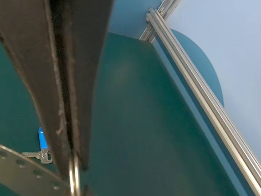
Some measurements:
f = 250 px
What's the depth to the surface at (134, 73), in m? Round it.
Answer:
Approximately 0.74 m.
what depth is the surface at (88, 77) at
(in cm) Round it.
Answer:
Approximately 9 cm.
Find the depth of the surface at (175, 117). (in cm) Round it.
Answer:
Close to 70 cm.
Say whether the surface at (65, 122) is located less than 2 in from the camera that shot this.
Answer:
nope
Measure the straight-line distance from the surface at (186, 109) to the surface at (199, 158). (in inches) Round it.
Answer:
They're about 6 in apart.
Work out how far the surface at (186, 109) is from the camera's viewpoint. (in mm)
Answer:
It's roughly 754 mm from the lens.
